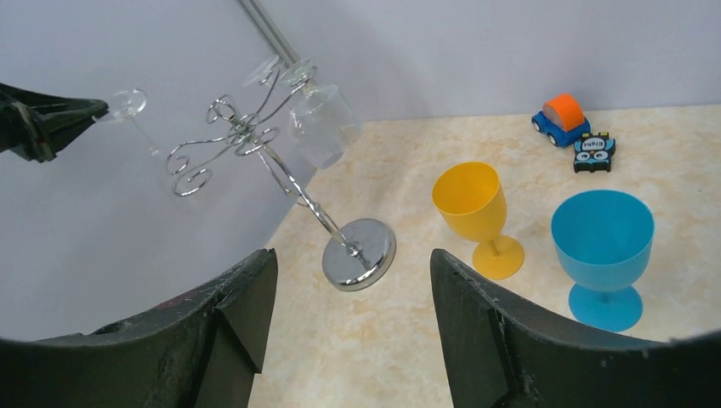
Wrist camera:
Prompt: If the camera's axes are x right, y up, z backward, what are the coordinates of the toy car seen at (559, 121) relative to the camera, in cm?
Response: (31.9, 13.7, -58.5)

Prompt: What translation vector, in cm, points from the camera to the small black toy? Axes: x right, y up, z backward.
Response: (35.9, 8.8, -55.9)

